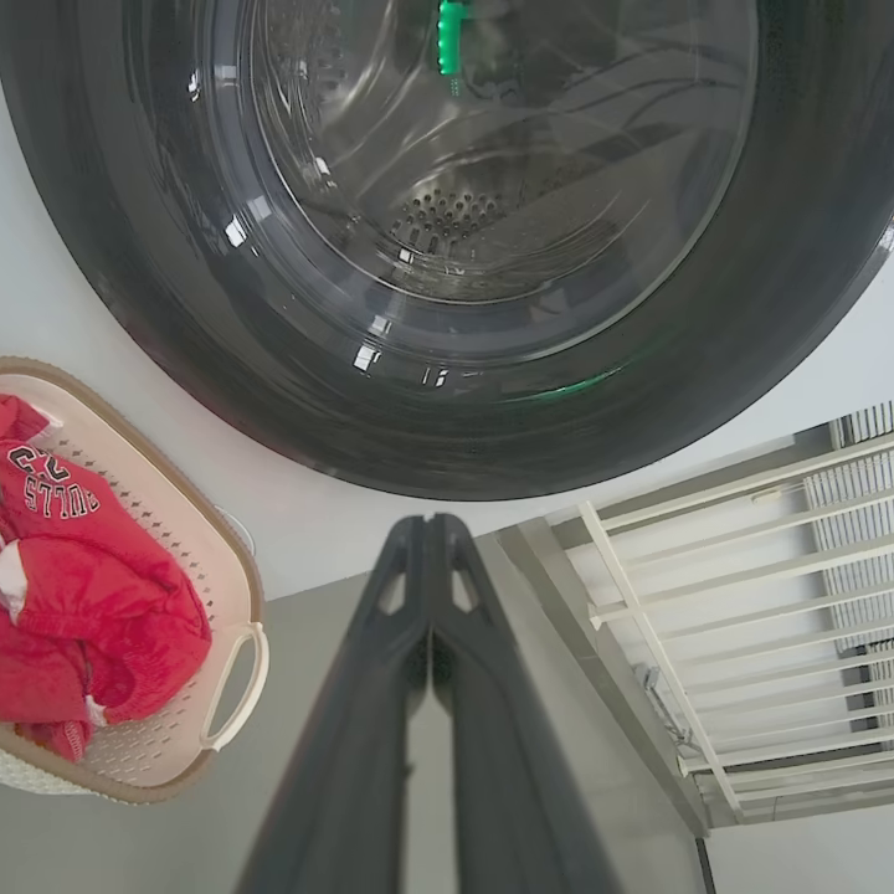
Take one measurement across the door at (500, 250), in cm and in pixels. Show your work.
True span ≈ 47.9 cm
Edges: (70, 250), (892, 250)
Apparent span = 892 − 70 = 822 px
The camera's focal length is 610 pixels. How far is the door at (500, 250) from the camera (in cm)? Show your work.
Depth = focal length × true span ÷ apparent span = 610 × 47.9 ÷ 822 = 35.5 cm
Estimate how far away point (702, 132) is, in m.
0.34
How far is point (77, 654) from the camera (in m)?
0.42
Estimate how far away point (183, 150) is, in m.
0.35
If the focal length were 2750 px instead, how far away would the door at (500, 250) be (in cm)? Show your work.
Depth = focal length × true span ÷ apparent span = 2750 × 47.9 ÷ 822 = 160.2 cm
